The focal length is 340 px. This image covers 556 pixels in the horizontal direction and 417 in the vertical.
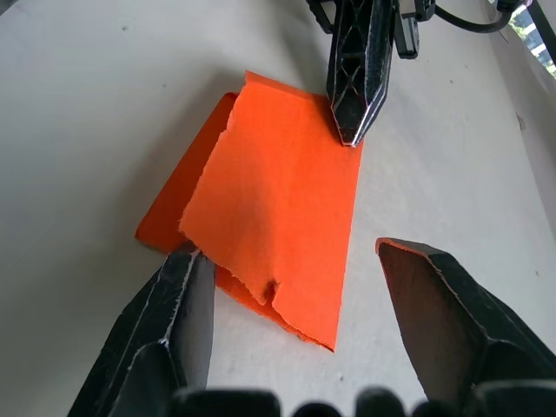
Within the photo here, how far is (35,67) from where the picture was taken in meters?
0.101

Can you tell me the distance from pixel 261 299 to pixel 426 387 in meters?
0.052

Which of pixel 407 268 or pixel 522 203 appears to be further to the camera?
pixel 522 203

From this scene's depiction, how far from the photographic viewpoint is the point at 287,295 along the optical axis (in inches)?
4.56

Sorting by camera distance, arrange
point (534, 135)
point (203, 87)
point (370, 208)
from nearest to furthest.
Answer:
point (203, 87) → point (370, 208) → point (534, 135)

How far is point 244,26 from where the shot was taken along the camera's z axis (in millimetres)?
162

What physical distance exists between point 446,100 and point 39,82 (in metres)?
0.277

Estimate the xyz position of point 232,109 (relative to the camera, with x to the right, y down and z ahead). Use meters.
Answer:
(-0.018, -0.037, 0.129)

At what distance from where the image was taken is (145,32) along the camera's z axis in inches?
5.03

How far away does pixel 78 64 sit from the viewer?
109 mm

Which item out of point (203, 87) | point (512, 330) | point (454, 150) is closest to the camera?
point (512, 330)

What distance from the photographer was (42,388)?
7.5 centimetres

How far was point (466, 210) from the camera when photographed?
0.228 m

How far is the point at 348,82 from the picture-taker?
0.535 feet

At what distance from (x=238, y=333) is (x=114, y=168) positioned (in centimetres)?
6.4

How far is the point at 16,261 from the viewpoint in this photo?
8.3 centimetres

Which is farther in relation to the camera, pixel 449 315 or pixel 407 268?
pixel 407 268

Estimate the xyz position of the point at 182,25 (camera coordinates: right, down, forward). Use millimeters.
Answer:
(-40, -76, 140)

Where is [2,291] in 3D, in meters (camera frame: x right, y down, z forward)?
(-0.065, 0.020, 0.079)

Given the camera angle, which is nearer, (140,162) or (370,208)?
(140,162)

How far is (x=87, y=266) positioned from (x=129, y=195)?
24mm

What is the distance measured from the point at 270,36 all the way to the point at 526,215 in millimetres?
258

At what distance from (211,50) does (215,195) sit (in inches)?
2.87
